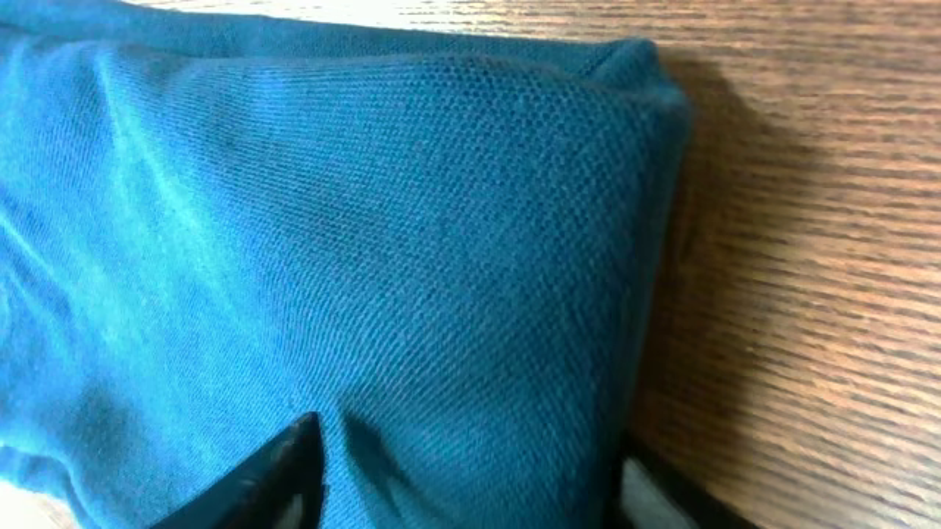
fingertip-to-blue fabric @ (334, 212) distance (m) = 0.05
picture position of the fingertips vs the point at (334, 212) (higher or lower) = lower
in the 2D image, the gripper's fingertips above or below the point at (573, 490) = above
